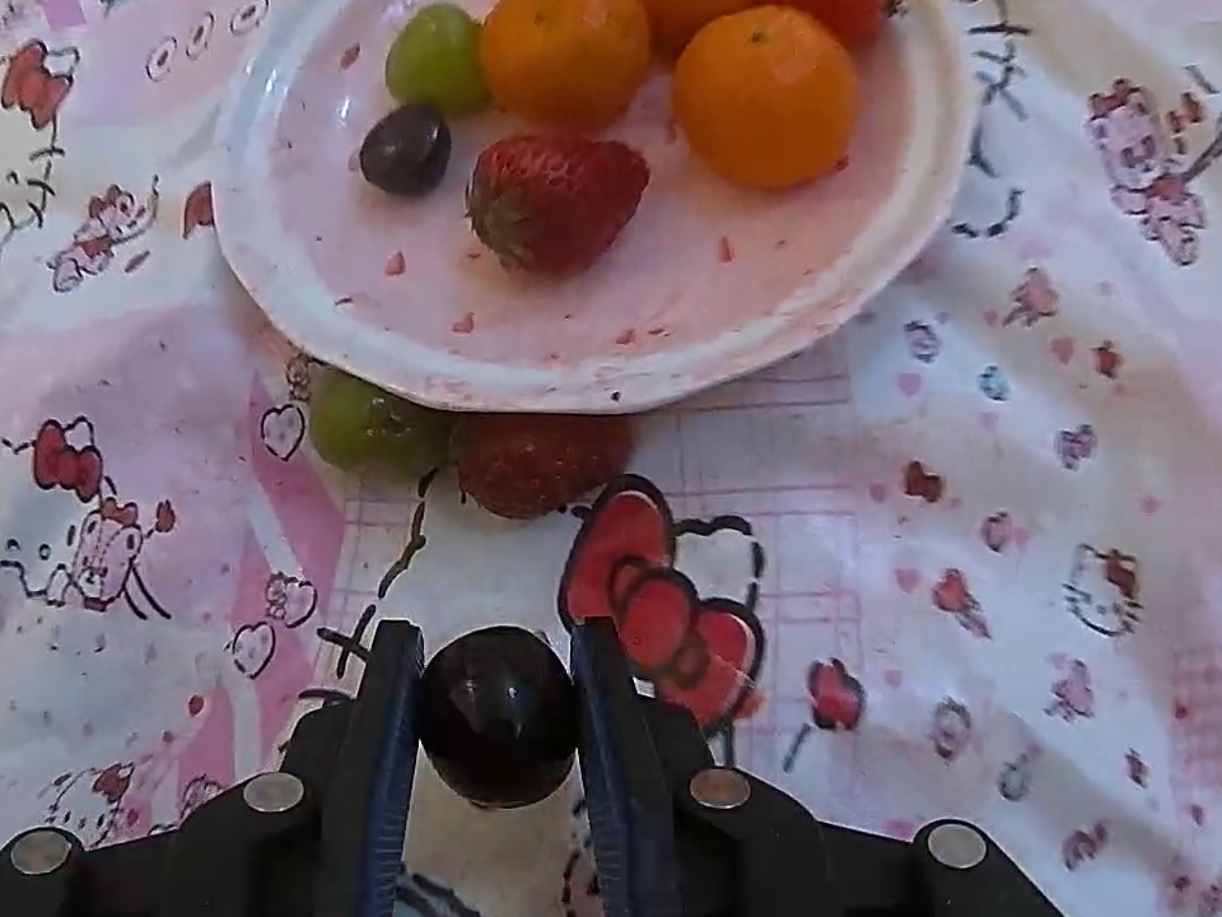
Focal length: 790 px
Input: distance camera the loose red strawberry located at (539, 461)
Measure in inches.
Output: 6.1
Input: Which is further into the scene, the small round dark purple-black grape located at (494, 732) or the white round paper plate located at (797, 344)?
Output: white round paper plate
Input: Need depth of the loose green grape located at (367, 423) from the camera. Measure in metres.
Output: 0.162
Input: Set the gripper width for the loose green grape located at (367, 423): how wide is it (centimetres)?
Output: 1.9
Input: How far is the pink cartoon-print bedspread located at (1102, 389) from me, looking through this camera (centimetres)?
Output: 12.5
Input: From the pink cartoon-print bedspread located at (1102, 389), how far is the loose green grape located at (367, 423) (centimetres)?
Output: 15.6
